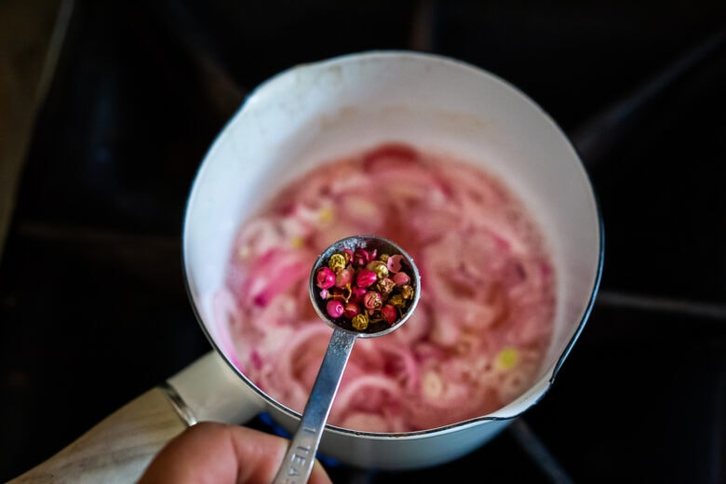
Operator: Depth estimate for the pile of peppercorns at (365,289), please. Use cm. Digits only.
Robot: 29.6
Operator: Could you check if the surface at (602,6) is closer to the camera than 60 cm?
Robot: yes
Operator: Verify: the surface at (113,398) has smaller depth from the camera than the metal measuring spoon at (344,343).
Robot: no
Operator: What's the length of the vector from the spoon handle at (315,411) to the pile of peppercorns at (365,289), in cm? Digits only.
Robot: 4.2
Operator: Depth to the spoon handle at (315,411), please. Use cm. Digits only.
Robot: 27.1
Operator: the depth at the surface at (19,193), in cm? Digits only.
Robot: 39.2
